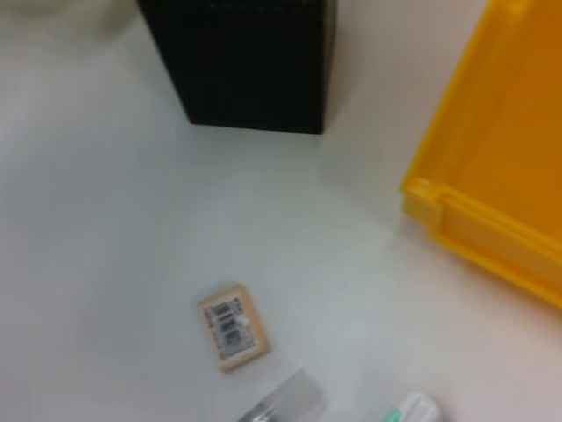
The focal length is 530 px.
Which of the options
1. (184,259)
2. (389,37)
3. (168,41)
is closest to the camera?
(168,41)

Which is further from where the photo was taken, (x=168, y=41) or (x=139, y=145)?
(x=139, y=145)

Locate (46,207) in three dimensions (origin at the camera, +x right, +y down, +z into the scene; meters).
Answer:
(-0.120, -0.002, 0.269)

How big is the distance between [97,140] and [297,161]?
0.350ft

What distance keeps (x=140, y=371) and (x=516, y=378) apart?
0.16 m

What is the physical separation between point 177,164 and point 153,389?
109 millimetres

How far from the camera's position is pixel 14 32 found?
12.38 inches

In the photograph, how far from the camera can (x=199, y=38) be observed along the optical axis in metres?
0.22

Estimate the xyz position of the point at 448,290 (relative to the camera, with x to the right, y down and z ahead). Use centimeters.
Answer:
(7.2, 3.5, 23.9)

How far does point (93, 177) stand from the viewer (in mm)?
274

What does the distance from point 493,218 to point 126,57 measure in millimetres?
216

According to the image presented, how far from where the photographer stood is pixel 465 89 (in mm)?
183

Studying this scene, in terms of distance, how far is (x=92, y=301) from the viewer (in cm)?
24.9

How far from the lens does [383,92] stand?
28.0 centimetres

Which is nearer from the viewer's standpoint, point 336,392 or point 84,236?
point 336,392

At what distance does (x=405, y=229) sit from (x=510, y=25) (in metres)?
0.10

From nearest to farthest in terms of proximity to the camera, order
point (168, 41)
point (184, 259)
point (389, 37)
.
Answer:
1. point (168, 41)
2. point (184, 259)
3. point (389, 37)

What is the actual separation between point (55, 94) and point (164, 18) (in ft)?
0.39

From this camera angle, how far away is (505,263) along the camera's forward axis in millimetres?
211

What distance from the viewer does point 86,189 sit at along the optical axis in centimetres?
27.1

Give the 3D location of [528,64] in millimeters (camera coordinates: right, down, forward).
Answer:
(125, -76, 278)

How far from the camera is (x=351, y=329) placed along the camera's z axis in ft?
0.77

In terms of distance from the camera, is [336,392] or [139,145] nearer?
[336,392]
